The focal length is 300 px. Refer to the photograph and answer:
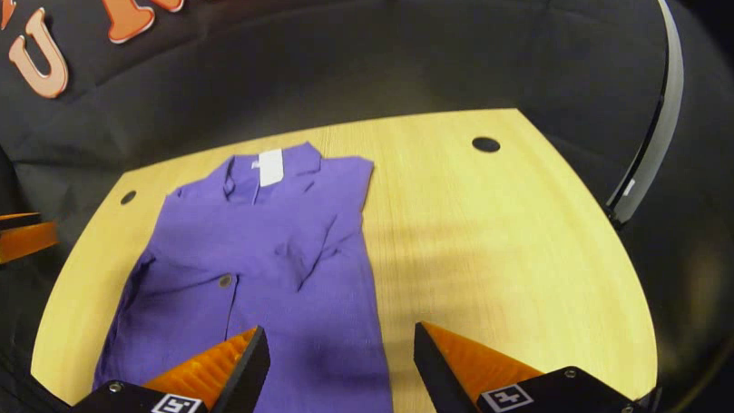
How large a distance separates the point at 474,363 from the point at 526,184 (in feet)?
1.347

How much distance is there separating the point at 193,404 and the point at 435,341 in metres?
0.109

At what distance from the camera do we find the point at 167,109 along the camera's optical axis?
49.1 centimetres

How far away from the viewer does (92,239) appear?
18.15 inches

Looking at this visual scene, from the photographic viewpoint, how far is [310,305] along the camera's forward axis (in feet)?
0.996

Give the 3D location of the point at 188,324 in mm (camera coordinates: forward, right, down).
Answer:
(281, -214, 165)

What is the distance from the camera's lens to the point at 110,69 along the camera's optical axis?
347mm

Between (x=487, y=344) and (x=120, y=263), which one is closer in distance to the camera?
(x=487, y=344)

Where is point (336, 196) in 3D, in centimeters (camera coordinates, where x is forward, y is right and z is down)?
(44.7, -4.7, -1.7)

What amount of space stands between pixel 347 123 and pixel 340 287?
43.2cm

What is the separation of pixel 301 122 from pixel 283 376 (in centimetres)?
54.4

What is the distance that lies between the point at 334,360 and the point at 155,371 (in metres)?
0.227

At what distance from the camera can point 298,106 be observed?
0.558 m

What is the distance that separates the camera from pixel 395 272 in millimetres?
339

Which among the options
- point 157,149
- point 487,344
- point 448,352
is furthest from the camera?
point 157,149

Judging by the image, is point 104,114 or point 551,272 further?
point 104,114

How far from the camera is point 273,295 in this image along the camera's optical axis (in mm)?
314

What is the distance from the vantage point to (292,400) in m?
0.219

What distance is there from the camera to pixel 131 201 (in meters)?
0.545

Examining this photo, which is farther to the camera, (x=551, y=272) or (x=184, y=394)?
(x=551, y=272)

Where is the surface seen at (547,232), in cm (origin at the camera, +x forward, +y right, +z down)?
(35.3, 25.6, 3.9)

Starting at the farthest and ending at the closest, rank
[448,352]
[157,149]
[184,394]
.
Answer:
[157,149] → [448,352] → [184,394]

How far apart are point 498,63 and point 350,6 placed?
1.017ft
